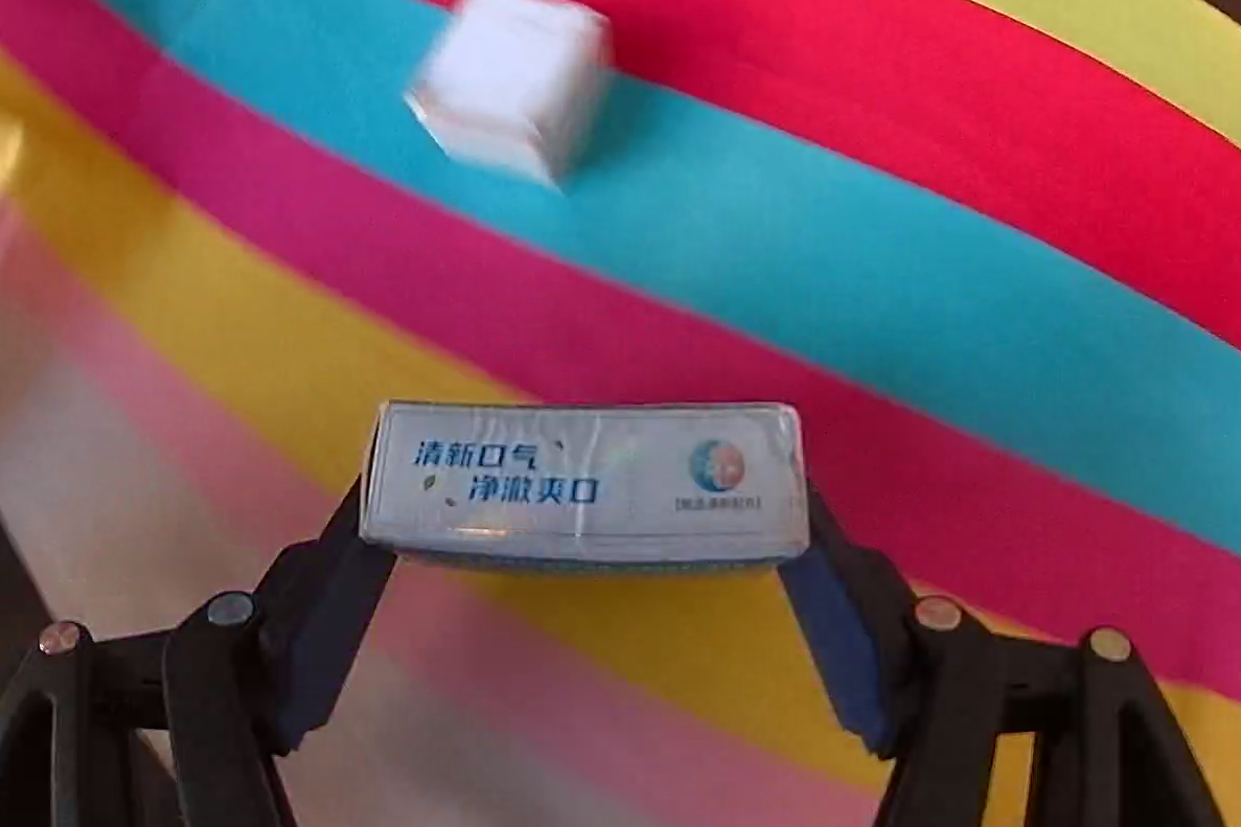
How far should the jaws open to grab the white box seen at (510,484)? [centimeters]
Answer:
It measures about 2.4 centimeters.
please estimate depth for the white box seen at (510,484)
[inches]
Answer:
Roughly 3.7 inches from the viewpoint.
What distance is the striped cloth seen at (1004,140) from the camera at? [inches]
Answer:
It's roughly 6.8 inches from the lens.
